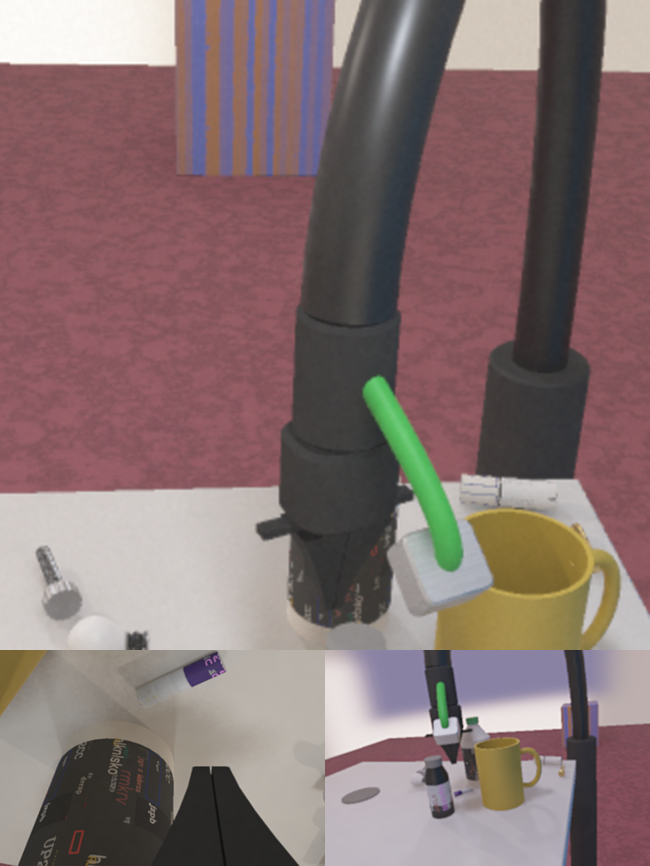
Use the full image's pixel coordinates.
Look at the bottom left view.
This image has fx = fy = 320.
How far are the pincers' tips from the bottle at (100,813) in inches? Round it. Around 2 inches, I'd say.
